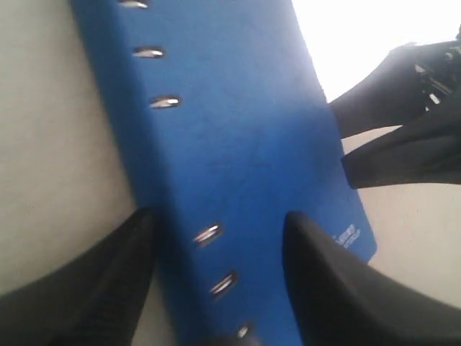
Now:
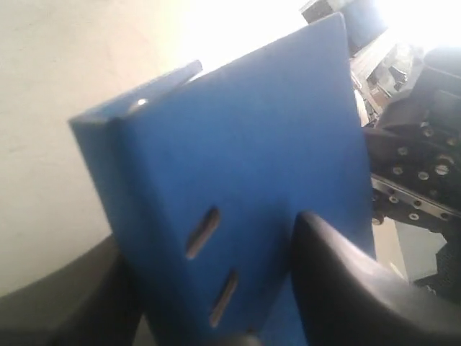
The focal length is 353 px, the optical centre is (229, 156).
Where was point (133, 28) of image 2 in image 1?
out of view
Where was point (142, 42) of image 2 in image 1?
out of view
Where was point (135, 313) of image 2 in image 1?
on the gripper
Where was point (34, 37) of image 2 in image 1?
out of view
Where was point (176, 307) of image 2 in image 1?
on the gripper
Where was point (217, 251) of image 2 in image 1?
on the gripper
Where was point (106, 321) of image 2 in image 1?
on the gripper
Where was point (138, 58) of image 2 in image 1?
out of view
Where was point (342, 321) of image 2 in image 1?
on the gripper
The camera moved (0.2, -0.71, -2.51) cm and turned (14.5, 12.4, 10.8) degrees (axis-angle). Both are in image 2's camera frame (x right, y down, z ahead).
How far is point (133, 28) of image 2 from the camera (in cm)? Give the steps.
In image 1: out of view, so can't triangulate
Estimated depth ~ 32.8 cm
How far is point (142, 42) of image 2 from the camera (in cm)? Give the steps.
In image 1: out of view, so can't triangulate
Estimated depth ~ 32.9 cm
